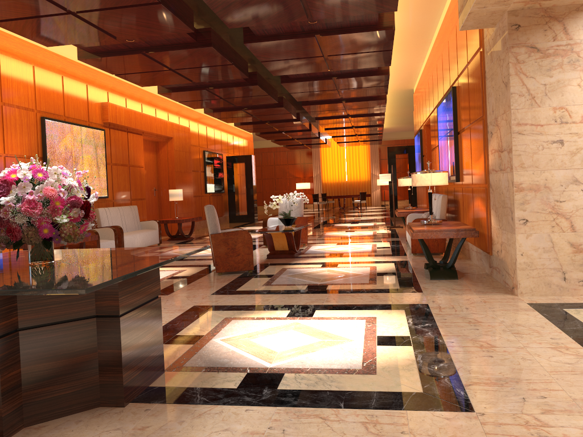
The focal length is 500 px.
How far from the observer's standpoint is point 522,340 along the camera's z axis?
3.52m

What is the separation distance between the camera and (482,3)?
4.57 m

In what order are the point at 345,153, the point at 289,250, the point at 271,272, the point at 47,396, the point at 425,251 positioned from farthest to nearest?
the point at 345,153, the point at 289,250, the point at 271,272, the point at 425,251, the point at 47,396

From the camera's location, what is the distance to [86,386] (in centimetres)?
268

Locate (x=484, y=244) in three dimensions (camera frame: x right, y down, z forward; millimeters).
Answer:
(2317, 552, 6048)

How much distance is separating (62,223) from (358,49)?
598 centimetres

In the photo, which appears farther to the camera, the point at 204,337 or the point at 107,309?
the point at 204,337

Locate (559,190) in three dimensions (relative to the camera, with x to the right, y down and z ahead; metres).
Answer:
(2.53, -0.08, 4.76)

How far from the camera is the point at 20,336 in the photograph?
2502 mm

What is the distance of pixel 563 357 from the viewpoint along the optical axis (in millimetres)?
3155

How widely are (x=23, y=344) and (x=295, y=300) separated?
298cm

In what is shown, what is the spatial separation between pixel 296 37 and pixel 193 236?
7.49 metres

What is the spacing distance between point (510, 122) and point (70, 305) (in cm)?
415

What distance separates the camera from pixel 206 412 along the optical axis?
2.59m

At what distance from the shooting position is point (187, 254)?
325 cm

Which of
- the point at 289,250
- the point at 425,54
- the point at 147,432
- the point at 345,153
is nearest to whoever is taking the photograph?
the point at 147,432

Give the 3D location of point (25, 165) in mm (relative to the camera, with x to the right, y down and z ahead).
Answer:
(-1535, -187, 2910)

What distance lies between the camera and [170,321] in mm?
4510

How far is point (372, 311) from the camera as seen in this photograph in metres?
4.53

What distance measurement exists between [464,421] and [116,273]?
181 cm

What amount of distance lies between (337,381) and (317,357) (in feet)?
1.48

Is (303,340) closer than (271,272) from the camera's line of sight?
Yes

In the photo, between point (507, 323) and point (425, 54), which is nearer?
point (507, 323)
